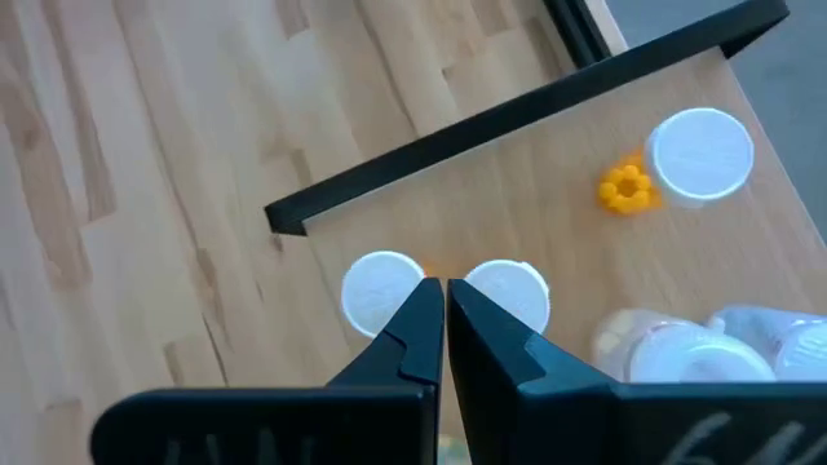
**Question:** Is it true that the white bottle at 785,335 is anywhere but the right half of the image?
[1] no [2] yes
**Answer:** [1] no

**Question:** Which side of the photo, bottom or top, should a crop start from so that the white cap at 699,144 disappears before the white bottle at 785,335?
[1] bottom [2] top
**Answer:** [2] top

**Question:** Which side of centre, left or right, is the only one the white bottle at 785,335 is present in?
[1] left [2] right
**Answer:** [2] right

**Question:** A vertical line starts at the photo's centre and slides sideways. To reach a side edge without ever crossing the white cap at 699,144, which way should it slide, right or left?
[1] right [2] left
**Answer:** [2] left

